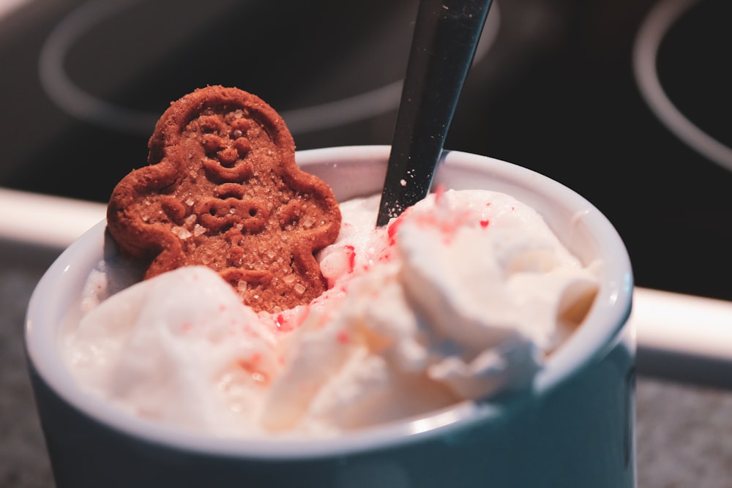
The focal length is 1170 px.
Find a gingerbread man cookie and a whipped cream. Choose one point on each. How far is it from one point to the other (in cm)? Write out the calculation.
Gingerbread man cookie: at (228, 200), depth ≈ 20.4 cm
Whipped cream: at (350, 336), depth ≈ 16.1 cm
Difference across the image ≈ 3.0 cm
Depth difference = 20.4 - 16.1 = 4.3 cm
Distance = sqrt(difference across the image^2 + depth difference^2) = sqrt(3.0^2 + 4.3^2) = 5.2 cm
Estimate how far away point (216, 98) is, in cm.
21.0
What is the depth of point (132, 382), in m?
0.162
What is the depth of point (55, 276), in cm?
18.5
